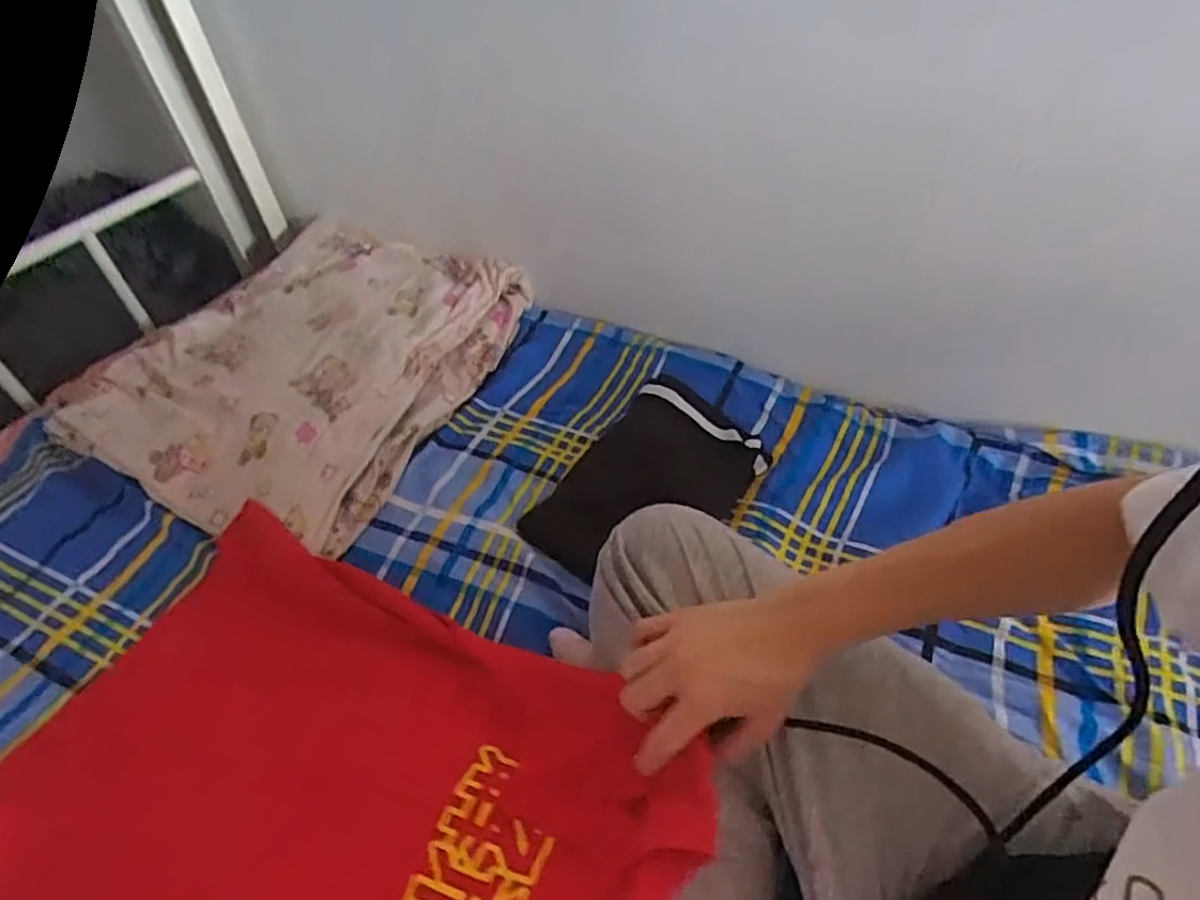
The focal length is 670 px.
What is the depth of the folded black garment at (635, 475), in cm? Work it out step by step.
Opposite edges: (722, 414), (572, 575)
True size ≈ 24.8 cm
Size in the image = sqrt((722 - 572)^2 + (575 - 414)^2) = 220 px
Depth = focal length * true size / size in the image = 670 * 24.8 / 220 = 75.5 cm
